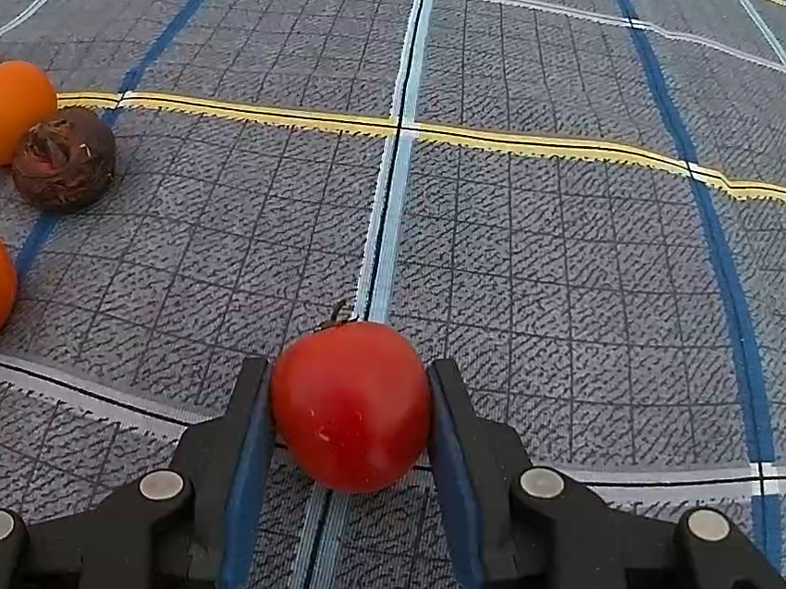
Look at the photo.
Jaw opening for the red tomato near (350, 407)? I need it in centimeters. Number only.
3
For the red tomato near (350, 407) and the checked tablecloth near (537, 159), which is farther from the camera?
checked tablecloth
